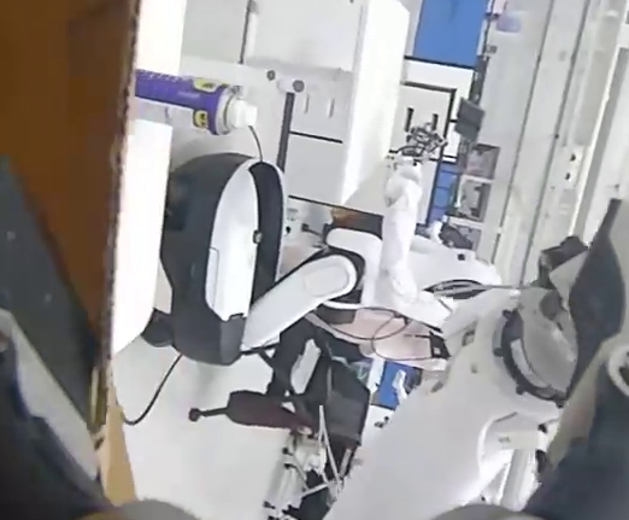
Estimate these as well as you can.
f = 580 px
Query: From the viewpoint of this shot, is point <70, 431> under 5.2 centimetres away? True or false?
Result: false
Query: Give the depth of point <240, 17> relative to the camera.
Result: 223.4 centimetres
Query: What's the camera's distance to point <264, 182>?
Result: 198.9 centimetres
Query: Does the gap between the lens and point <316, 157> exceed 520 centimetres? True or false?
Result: false
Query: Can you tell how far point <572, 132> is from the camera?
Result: 593.2 centimetres
